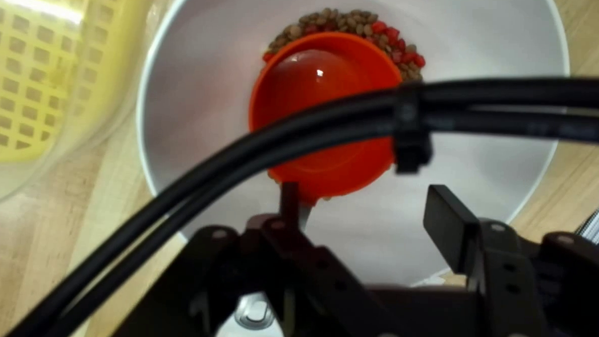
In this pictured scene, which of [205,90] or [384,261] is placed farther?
[384,261]

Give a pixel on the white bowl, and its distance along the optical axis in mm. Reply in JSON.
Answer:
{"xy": [485, 40], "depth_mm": 172}

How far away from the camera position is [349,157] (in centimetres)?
20.0

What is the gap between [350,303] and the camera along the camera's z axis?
0.262ft

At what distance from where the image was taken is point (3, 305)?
27.6cm

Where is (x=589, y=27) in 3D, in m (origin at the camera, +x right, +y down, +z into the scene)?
(0.166, -0.081, 0.213)

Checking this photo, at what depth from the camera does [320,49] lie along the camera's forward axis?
0.626 feet

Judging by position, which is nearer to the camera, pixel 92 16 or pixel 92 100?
pixel 92 16

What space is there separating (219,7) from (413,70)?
0.104m

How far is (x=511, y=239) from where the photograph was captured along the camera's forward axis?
0.117 meters

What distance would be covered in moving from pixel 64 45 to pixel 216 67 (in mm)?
78

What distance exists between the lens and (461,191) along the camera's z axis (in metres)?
0.209

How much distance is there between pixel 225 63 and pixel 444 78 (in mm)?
115

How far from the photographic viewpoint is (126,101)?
0.210 meters

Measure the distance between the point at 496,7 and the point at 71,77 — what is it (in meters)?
0.203

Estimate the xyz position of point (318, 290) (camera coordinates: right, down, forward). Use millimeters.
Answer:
(4, 28, 86)

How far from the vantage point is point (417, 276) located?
7.78 inches

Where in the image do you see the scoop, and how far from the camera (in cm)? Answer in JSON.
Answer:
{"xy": [323, 168], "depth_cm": 20.1}
